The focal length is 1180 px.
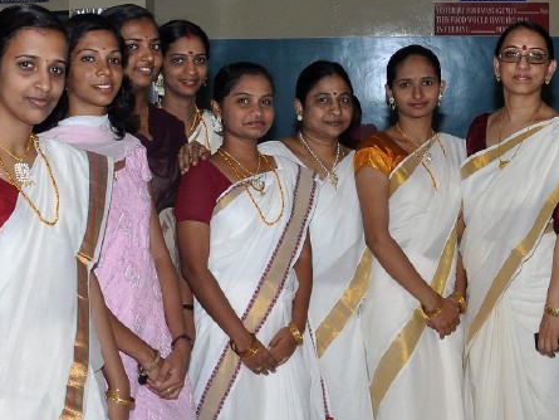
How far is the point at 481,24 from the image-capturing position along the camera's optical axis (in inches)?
331

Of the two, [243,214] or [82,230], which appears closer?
[82,230]

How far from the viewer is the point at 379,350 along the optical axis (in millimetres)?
3841

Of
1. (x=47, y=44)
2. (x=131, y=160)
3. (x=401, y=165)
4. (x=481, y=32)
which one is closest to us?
(x=47, y=44)

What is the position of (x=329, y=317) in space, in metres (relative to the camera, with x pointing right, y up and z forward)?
(0.16, -0.35, 3.81)

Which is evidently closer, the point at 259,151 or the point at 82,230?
the point at 82,230

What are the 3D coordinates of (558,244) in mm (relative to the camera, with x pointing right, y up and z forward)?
(887, -107, 3695)

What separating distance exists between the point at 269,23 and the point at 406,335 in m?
5.11

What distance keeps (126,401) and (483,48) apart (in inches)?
230

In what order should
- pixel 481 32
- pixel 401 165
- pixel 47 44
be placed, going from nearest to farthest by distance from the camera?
pixel 47 44 → pixel 401 165 → pixel 481 32

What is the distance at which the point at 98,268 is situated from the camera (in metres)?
3.20

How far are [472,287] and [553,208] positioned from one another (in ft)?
1.24

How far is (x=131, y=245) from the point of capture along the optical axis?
10.6ft

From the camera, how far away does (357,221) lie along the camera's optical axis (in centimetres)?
382

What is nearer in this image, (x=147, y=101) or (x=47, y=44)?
(x=47, y=44)

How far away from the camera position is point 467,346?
3.82 metres

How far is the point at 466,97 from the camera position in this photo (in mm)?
8332

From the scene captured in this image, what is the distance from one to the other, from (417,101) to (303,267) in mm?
666

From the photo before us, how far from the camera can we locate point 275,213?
11.7 ft

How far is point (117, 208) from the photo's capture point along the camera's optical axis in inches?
127

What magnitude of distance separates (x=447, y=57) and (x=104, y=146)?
5.50 meters

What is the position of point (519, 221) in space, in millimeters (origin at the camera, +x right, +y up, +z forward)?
(769, -36, 3738)

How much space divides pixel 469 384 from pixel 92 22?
165 centimetres
